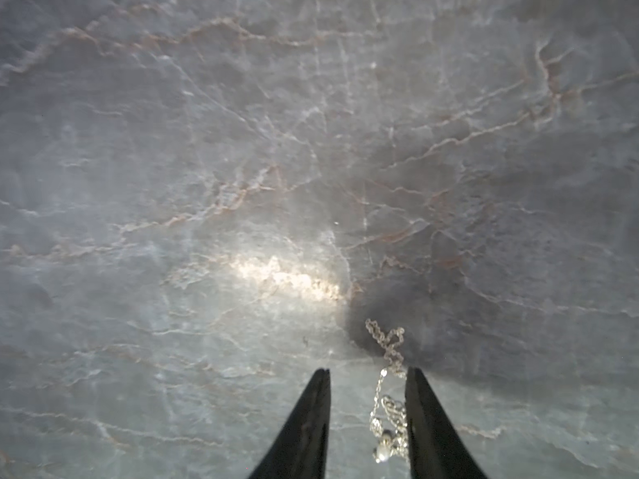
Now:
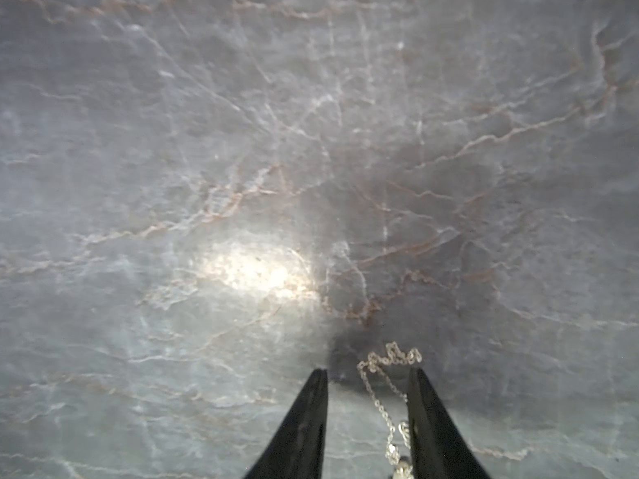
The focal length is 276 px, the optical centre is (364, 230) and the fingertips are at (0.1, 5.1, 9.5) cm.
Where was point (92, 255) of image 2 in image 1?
[126, 242]
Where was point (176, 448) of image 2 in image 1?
[190, 413]
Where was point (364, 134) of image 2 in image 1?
[345, 139]
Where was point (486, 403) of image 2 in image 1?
[460, 381]
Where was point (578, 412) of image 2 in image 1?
[546, 393]
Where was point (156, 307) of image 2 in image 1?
[176, 287]
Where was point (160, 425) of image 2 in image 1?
[177, 392]
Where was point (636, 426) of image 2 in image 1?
[603, 410]
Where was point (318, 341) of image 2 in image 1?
[309, 319]
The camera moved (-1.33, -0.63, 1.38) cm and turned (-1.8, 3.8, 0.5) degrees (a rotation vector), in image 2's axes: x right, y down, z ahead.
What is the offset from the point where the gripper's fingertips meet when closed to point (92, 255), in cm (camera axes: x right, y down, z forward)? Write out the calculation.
In image 1: (126, 242)
Lens distortion: small
With the camera's turn undone = (126, 242) rotated by (1.8, -3.8, -0.5) degrees = (92, 236)
Shift in y = 236 - 255 = -19 px
Pixels from centre = 236 - 230 = 6 px
Depth = (focal length × move down - pixels from centre × move ahead) / shift = (276 × (-0.63) - 6 × 1.38) / (-19) = (-173.88 - 8.28) / (-19) = -182.16 / (-19) = 9.6 cm
Right of the camera = (x - centre x) × depth / focal length = (92 - 364) × 9.6 / 276 = -9.5 cm
Down from the camera = (y - centre y) × depth / focal length = (255 - 230) × 9.6 / 276 = 0.9 cm
Offset = (right, down, depth) - fingertips = (-9.5, 0.9, 9.6) - (0.1, 5.1, 9.5) = (-9.6, -4.2, 0.1) cm
Between the fingers? no
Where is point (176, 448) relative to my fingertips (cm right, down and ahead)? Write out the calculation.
In image 1: (190, 413)
Lens distortion: small
With the camera's turn undone = (190, 413) rotated by (1.8, -3.8, -0.5) degrees = (169, 410)
Shift in y = 410 - 448 = -38 px
Pixels from centre = 410 - 230 = 180 px
Depth = (focal length × move down - pixels from centre × move ahead) / shift = (276 × (-0.63) - 180 × 1.38) / (-38) = (-173.88 - 248.4) / (-38) = -422.28 / (-38) = 11.1 cm
Right of the camera ≈ -7.6 cm
Down from the camera ≈ 8.2 cm
Offset = (right, down, depth) - fingertips = (-7.6, 8.2, 11.1) - (0.1, 5.1, 9.5) = (-7.7, 3.1, 1.6) cm
Between the fingers? no
